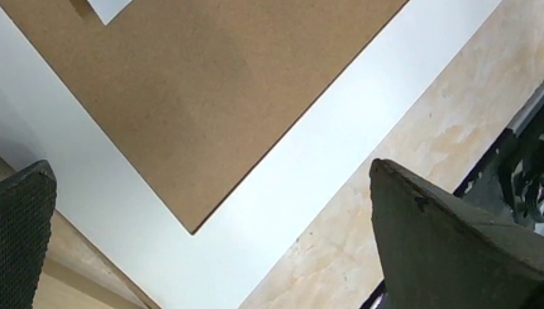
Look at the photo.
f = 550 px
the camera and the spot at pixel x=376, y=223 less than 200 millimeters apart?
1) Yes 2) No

1) Yes

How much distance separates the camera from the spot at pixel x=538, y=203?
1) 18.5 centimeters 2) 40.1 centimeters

2) 40.1 centimeters

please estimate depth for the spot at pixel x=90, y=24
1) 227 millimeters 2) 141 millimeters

2) 141 millimeters

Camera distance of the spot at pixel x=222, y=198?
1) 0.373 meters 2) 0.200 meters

2) 0.200 meters

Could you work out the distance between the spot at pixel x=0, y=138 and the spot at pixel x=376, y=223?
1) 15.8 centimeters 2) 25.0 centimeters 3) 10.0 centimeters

3) 10.0 centimeters

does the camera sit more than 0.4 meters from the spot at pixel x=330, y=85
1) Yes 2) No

2) No

